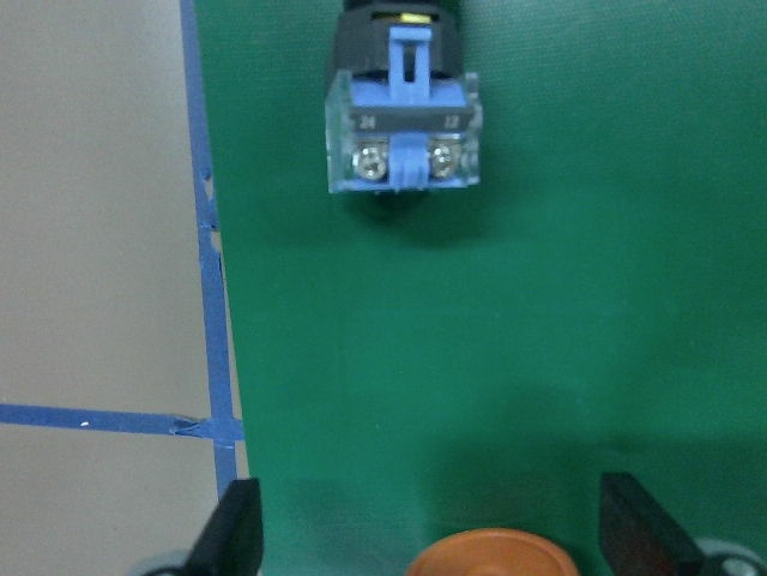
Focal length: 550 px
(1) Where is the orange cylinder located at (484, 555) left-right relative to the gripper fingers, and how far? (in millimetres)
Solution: Roughly 17 mm to the right for the orange cylinder located at (484, 555).
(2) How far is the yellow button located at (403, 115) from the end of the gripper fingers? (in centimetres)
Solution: Roughly 10.4 cm.
